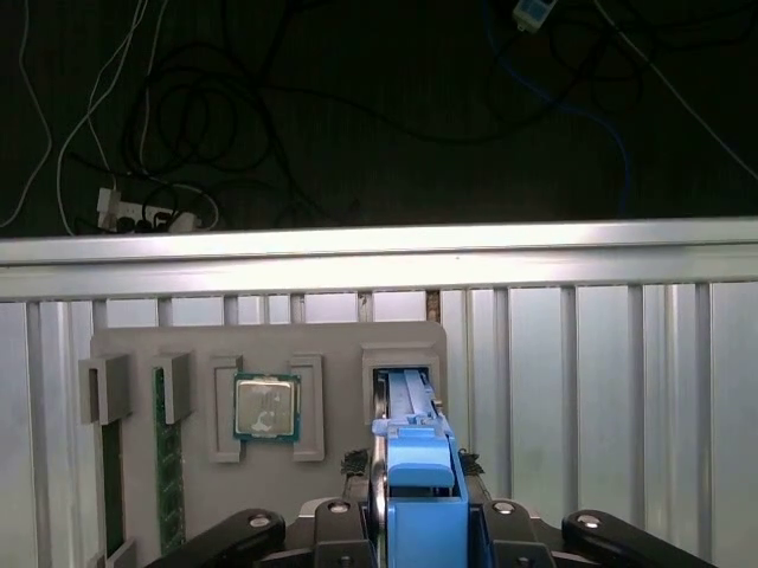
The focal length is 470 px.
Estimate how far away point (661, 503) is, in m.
0.275
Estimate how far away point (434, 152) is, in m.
1.077
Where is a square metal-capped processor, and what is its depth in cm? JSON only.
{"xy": [267, 406], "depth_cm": 25.6}
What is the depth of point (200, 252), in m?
0.272
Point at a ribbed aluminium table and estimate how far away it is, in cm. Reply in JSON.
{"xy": [592, 392], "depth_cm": 27.4}
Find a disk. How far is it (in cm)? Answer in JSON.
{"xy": [421, 479], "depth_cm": 12.2}
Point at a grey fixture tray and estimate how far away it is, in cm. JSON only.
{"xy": [338, 343], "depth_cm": 26.7}
